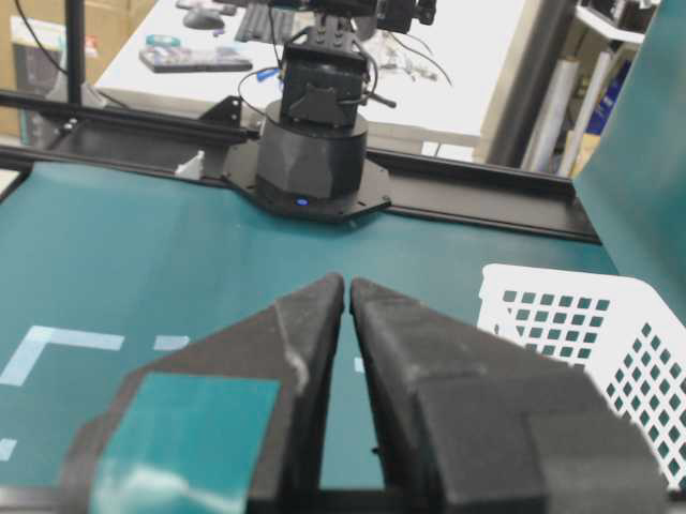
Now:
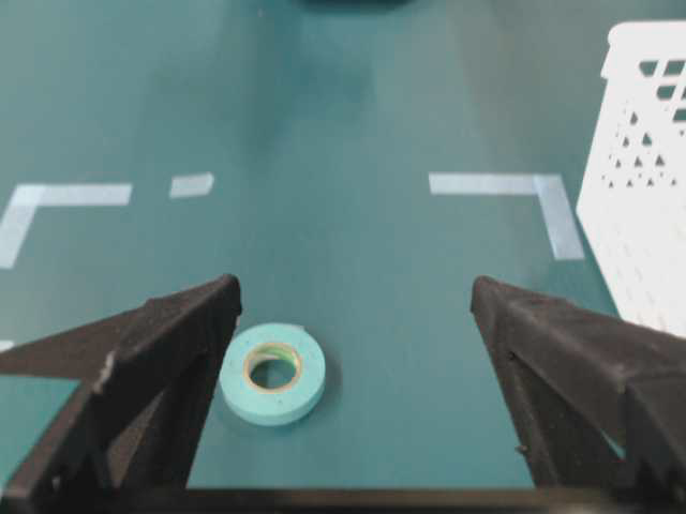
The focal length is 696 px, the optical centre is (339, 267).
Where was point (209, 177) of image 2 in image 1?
[185, 338]
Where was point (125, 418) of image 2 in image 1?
on the gripper
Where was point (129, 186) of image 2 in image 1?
[121, 337]
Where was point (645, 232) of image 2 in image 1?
hidden
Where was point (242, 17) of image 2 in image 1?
[223, 227]
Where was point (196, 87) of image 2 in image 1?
[182, 272]
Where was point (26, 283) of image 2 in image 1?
[32, 398]
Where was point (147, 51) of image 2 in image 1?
[146, 241]
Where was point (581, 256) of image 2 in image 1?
hidden
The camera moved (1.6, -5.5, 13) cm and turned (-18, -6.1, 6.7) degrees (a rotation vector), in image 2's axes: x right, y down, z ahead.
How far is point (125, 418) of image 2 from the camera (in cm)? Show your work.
Match in image 1: it moves with the camera, so can't triangulate
Depth ≈ 9.5 cm
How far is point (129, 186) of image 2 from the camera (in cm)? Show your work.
Match in image 1: (121, 337)
Lens distortion: small
Corrected for the turn = (121, 337) rotated by (18, 6.1, -6.7) degrees = (195, 138)
Parallax in x = 195 - 129 = 66 px
Pixels from centre = 195 - 339 = -144 px
Depth = (focal length × move right - pixels from centre × move ahead) / parallax = (696 × 1.6 - (-144) × 13) / 66 = (1113.6 - (-1872)) / 66 = 2985.6 / 66 = 45.2 cm
